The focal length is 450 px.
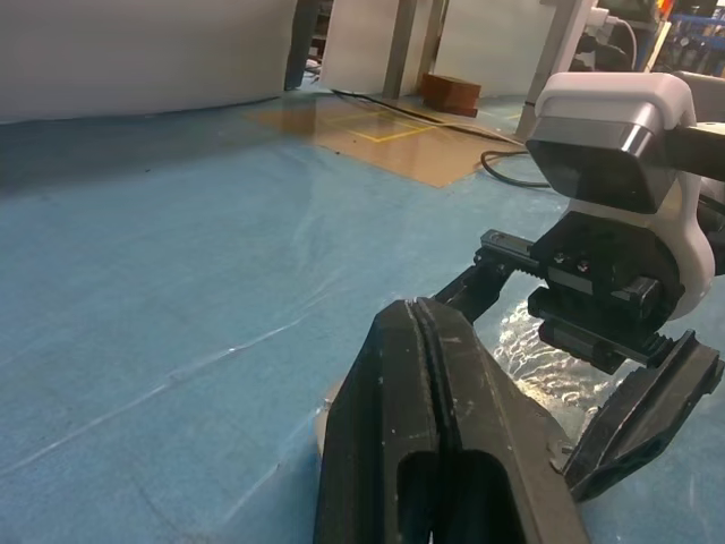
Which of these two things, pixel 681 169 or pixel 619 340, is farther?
pixel 619 340

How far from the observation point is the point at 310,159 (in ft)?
1.83

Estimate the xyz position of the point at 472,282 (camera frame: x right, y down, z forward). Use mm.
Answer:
(50, 3, 203)

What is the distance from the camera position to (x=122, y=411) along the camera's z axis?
199mm

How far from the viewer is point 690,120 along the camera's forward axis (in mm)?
136

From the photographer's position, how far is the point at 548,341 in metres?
0.20

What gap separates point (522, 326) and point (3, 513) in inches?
11.10

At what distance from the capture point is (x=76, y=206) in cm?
36.4

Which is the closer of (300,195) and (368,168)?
(300,195)

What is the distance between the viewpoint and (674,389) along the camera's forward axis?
140 millimetres

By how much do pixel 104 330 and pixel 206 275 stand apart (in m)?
0.08

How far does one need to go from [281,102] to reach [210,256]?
0.60m

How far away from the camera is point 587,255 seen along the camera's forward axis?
17.1cm

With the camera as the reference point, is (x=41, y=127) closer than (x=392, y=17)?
Yes

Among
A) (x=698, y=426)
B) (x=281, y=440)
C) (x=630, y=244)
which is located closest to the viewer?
(x=630, y=244)

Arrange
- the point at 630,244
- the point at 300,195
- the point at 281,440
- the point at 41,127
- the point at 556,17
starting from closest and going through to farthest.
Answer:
1. the point at 630,244
2. the point at 281,440
3. the point at 300,195
4. the point at 41,127
5. the point at 556,17

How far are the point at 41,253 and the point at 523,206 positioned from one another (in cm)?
47.0

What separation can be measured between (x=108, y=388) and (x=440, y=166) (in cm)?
51.0

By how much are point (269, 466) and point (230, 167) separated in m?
0.39

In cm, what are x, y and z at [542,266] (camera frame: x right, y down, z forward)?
(7.4, -0.4, 18.4)

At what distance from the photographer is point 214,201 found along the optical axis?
409 millimetres

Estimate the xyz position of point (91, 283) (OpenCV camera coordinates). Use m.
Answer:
(-0.172, 0.005, 0.278)

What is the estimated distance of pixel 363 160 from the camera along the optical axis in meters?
0.58
